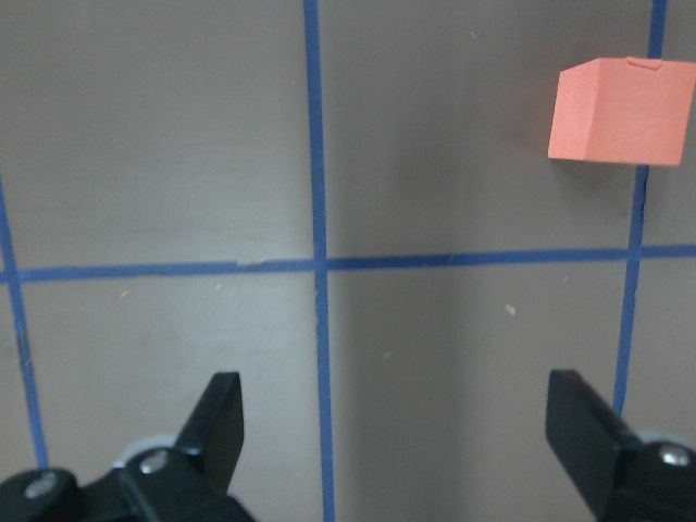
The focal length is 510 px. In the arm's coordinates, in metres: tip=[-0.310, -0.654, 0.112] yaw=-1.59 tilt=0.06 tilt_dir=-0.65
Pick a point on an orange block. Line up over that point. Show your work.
Orange block: at (622, 108)
Spot straight below the gripper: (367, 263)
Gap right in the picture ≈ 0.150 m
Gap up in the picture ≈ 0.102 m
Picture right, in the arm's axes = (cos(yaw), sin(yaw)) = (cos(-1.59), sin(-1.59)) = (-0.019, -1.000)
Picture up, in the arm's axes = (-sin(yaw), cos(yaw)) = (1.000, -0.019)
Move = gap right × picture right + gap up × picture up = 0.150 × (-0.019, -1.000) + 0.102 × (1.000, -0.019) = (0.099, -0.152) m
Target = tip + move = (-0.310, -0.654) + (0.099, -0.152) = (-0.211, -0.806) m
Length of the move = √(0.099² + (-0.152)²) = 0.181 m
Lined up to begin with (within 0.02 m)? 0.181 ≥ 0.02, so no
